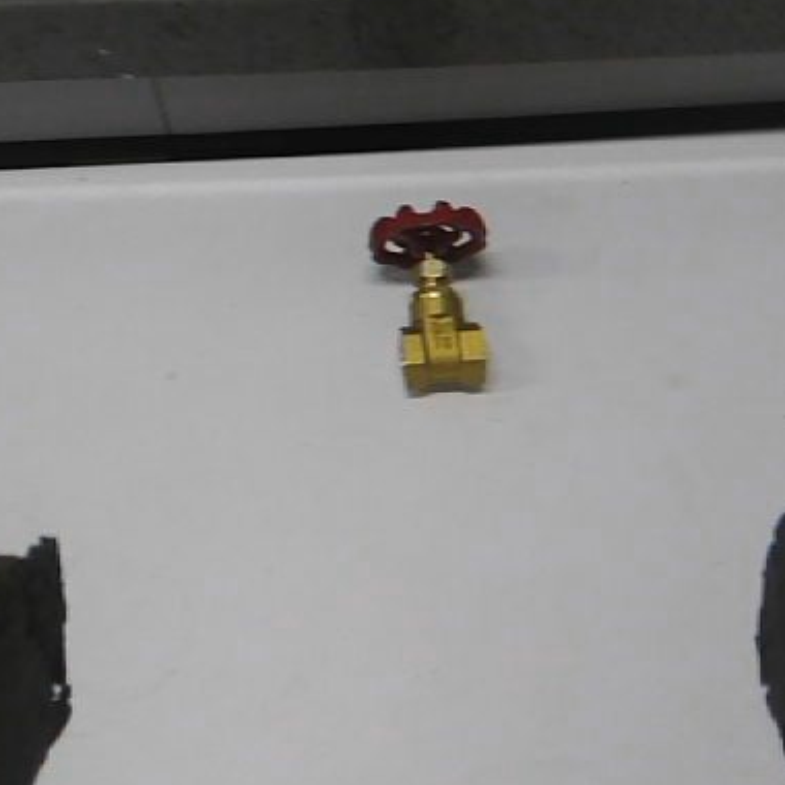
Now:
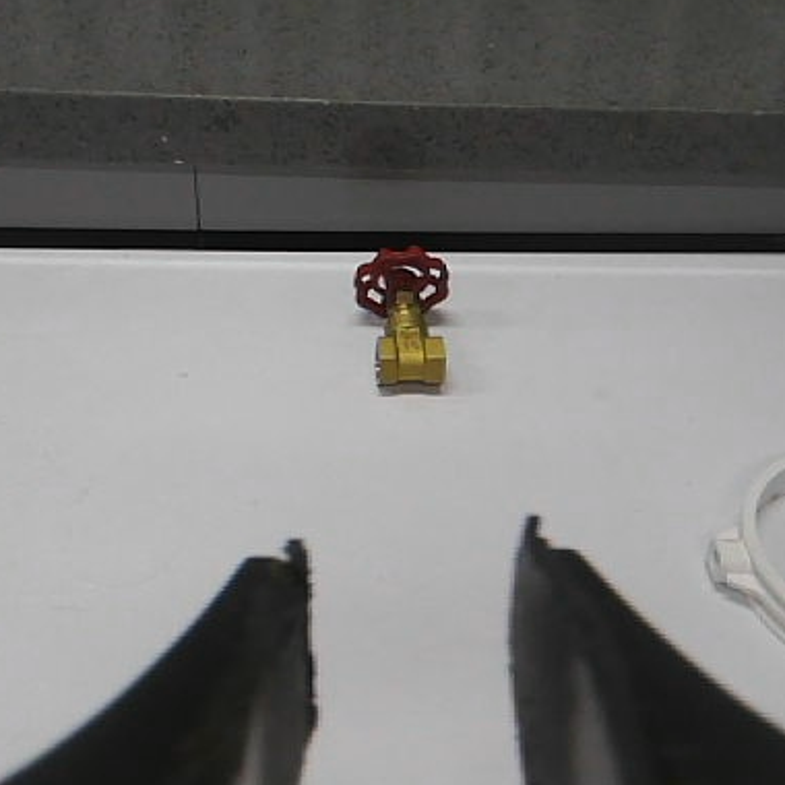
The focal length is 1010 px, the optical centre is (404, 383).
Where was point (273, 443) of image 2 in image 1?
[277, 484]
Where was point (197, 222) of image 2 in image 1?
[166, 126]
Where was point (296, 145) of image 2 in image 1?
[280, 49]
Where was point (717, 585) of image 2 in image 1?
out of view
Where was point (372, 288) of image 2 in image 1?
[391, 241]
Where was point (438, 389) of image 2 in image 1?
[479, 388]
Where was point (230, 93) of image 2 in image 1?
out of view
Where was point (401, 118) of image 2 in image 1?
[420, 9]
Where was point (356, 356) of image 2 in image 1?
[374, 334]
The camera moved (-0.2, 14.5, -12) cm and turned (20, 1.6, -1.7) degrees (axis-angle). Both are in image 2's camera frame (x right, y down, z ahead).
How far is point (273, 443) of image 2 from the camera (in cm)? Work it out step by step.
Same point in image 1: (277, 484)
Lens distortion: small
Corrected for the turn = (277, 484) rotated by (-20, -1.6, 1.7) degrees = (224, 866)
Disparity in y = 866 - 443 = 423 px
Pixels from centre = 866 - 383 = 483 px
Depth = (focal length * move down - pixels from centre * move ahead) / disparity = (1010 * 14.5 - 483 * (-12)) / 423 = (14645 - (-5796)) / 423 = 20441 / 423 = 48.3 cm
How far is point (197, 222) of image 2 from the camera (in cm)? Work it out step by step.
Same point in image 1: (166, 126)
Lens distortion: small
Corrected for the turn = (166, 126) rotated by (-20, -1.6, 1.7) degrees = (145, 476)
Disparity in y = 476 - 222 = 254 px
Pixels from centre = 476 - 383 = 93 px
Depth = (focal length * move down - pixels from centre * move ahead) / disparity = (1010 * 14.5 - 93 * (-12)) / 254 = (14645 - (-1116)) / 254 = 15761 / 254 = 62.1 cm
